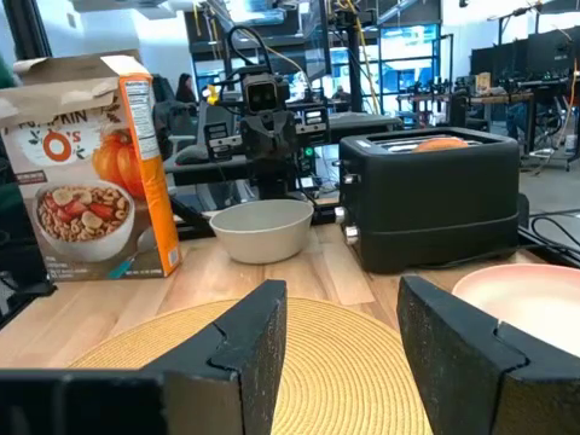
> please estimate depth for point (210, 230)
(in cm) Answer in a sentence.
Seen from the camera, point (210, 230) lies at a depth of 76.1 centimeters.
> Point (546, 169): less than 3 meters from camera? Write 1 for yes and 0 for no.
0
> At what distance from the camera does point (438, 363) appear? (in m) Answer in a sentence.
The distance from the camera to point (438, 363) is 0.084 meters.
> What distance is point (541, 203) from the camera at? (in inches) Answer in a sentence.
The depth of point (541, 203) is 132.1 inches.
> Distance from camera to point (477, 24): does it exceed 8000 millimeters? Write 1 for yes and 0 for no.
0
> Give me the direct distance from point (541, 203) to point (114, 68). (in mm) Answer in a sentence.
The distance separating point (541, 203) and point (114, 68) is roughly 3757 millimeters.
